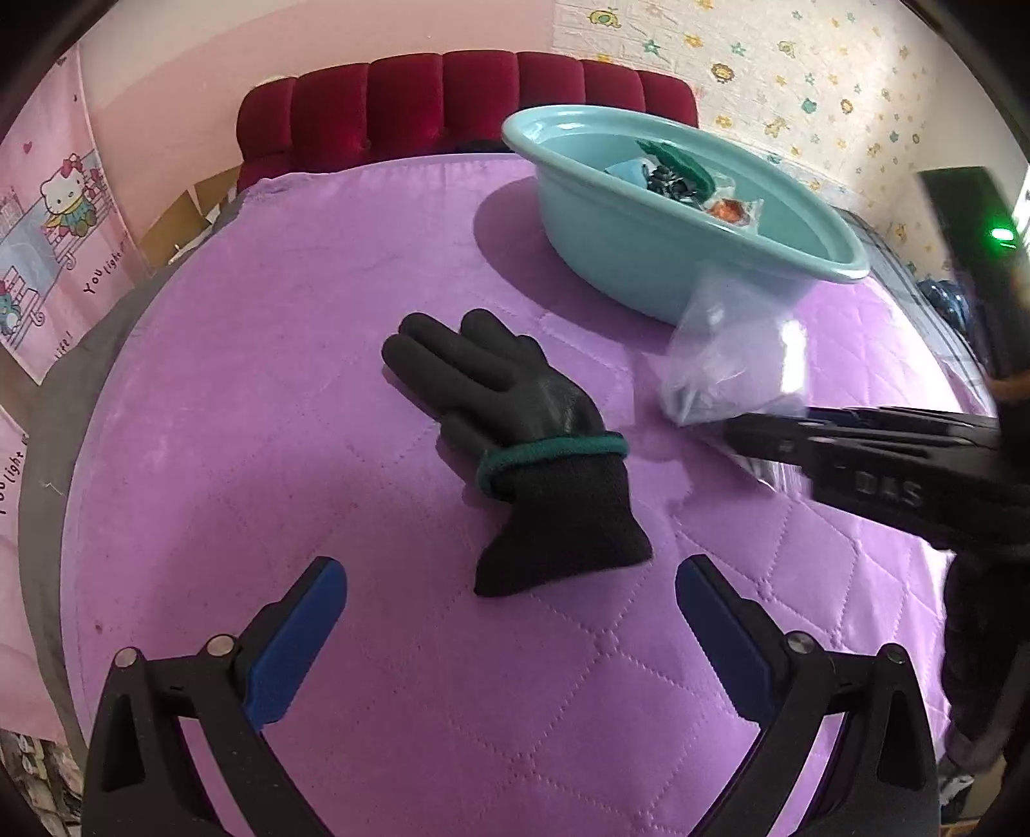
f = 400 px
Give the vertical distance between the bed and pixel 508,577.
0.6 inches
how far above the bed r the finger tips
1.0 inches
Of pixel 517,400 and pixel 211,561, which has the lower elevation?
pixel 211,561
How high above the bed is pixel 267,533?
0.0 inches
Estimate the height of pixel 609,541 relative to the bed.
1.4 inches
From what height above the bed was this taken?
6.1 inches
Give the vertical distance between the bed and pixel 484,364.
1.1 inches
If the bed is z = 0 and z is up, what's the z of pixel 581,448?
1.7 inches
